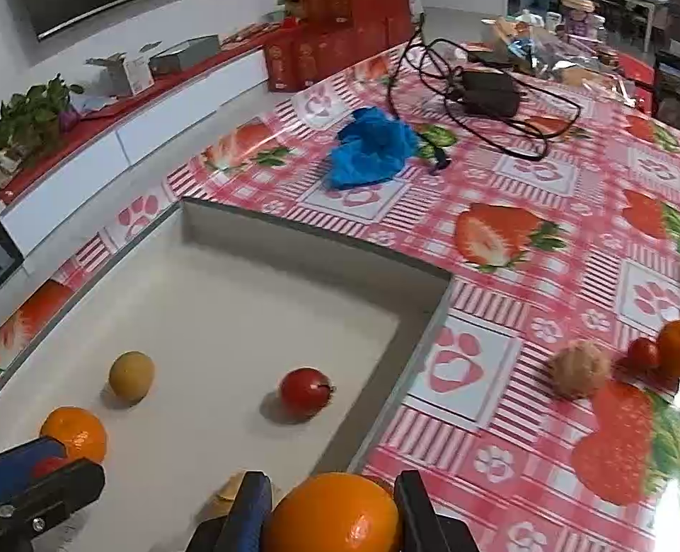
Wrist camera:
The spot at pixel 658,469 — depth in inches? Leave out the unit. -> 6.5
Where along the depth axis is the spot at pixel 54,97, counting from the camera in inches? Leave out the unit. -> 50.2
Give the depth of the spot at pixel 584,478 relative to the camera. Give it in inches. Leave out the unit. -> 6.7
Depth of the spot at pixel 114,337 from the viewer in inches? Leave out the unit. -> 10.1
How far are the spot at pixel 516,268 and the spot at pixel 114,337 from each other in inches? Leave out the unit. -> 10.6
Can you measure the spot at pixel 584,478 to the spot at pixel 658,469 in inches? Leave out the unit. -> 1.9
